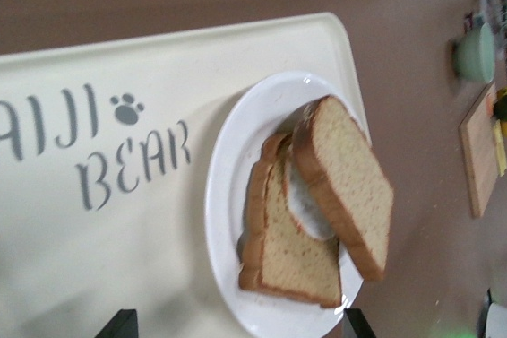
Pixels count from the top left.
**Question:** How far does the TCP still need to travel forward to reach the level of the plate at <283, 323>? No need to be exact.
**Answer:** approx. 11 cm

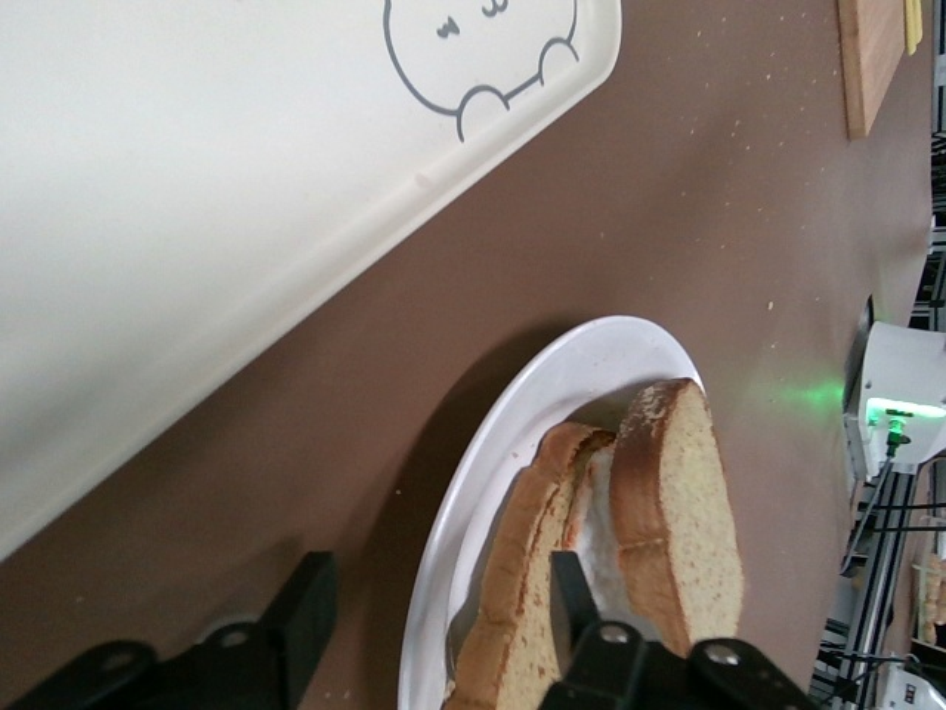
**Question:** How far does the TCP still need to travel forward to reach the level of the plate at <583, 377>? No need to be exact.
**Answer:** approx. 8 cm

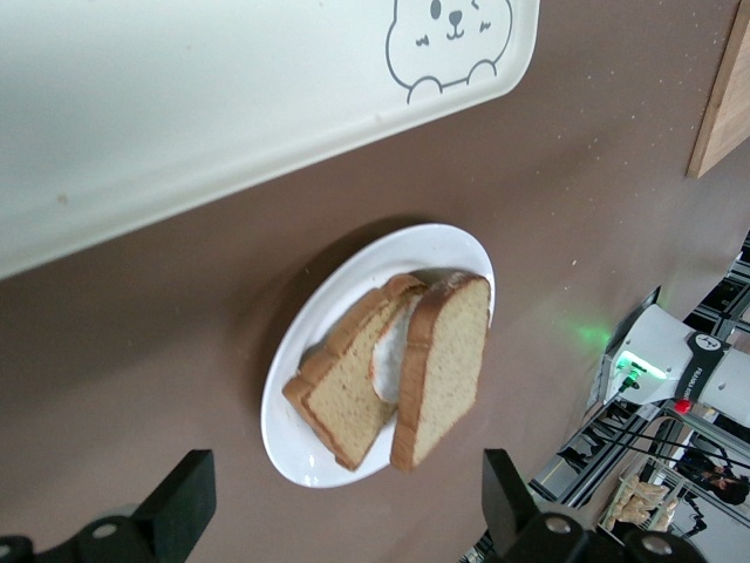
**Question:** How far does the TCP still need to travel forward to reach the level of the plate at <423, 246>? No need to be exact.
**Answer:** approx. 16 cm

